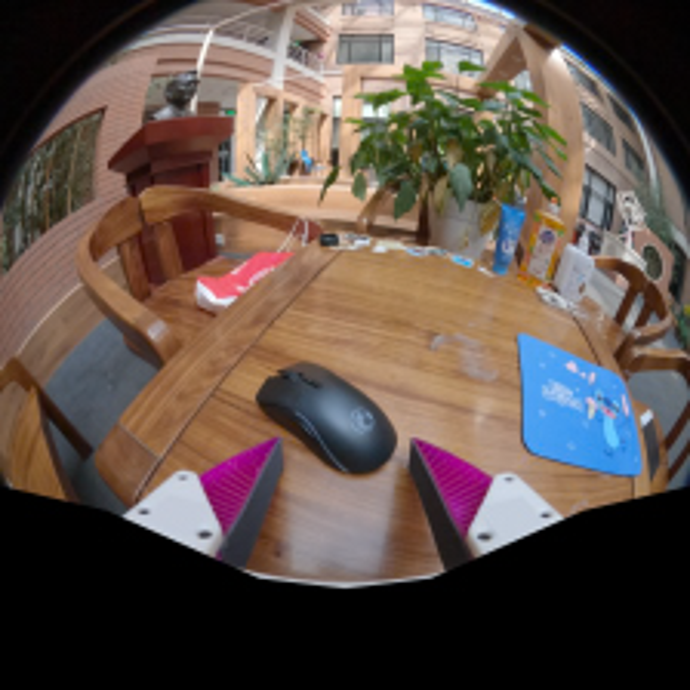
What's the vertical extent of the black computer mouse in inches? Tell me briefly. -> The black computer mouse stands 1.5in high.
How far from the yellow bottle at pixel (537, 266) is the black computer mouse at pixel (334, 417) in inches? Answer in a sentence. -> Measured point to point, the black computer mouse at pixel (334, 417) and the yellow bottle at pixel (537, 266) are 22.2in apart.
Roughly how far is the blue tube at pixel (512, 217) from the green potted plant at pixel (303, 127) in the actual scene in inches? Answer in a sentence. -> The distance separating the blue tube at pixel (512, 217) and the green potted plant at pixel (303, 127) is roughly 262.1in.
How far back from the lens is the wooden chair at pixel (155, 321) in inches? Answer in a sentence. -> The estimated depth of the wooden chair at pixel (155, 321) from the camera is 13.4in.
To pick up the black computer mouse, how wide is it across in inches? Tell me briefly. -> The breadth of the black computer mouse is about 2.2in.
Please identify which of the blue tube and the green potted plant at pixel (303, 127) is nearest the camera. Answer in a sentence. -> Of the blue tube and the green potted plant at pixel (303, 127), the shallower in depth is the blue tube.
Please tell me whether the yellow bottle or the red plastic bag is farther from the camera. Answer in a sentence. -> Between the yellow bottle and the red plastic bag, the one lying at greater depth is the red plastic bag.
